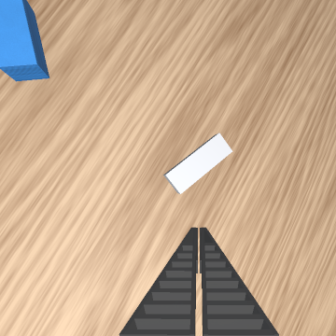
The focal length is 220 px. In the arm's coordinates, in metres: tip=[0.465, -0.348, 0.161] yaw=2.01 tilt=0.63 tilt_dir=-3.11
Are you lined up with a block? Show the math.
Block: at (198, 163)
Spot straight below the gripper: (173, 210)
Error right in the picture: about 0.022 m
Error up in the picture: about 0.046 m
Picture right, in the arm's axes = (cos(yaw), sin(yaw)) = (cos(2.01), sin(2.01)) = (-0.425, 0.905)
Picture up, in the arm's axes = (-sin(yaw), cos(yaw)) = (-0.905, -0.425)
Move = error right * picture right + error up * picture up = 0.022 * (-0.425, 0.905) + 0.046 * (-0.905, -0.425) = (-0.051, 0.000) m
Target = tip + move = (0.465, -0.348) + (-0.051, 0.000) = (0.414, -0.348) m
Distance to move = sqrt((-0.051)^2 + 0.000^2) = 0.051 m
Lined up (within 0.02 m)? 0.051 >= 0.02, so no
